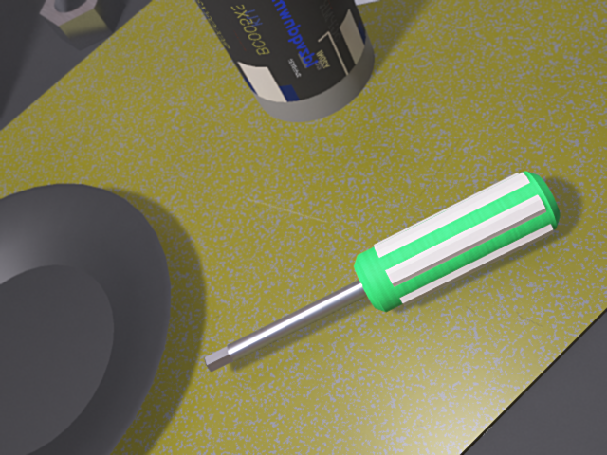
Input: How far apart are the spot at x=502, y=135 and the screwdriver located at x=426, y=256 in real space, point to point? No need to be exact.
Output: It's about 7 centimeters.
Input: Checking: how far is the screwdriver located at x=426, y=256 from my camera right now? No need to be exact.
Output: The screwdriver located at x=426, y=256 sits about 27 centimeters away.
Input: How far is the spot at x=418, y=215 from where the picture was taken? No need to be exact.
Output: Roughly 31 centimeters from the viewpoint.
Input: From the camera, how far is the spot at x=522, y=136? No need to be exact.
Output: Looks like 31 centimeters.
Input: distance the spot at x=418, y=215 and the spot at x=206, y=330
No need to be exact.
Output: Around 10 centimeters, point to point.
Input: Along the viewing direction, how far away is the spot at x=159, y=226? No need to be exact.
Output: It's roughly 36 centimeters from the lens.
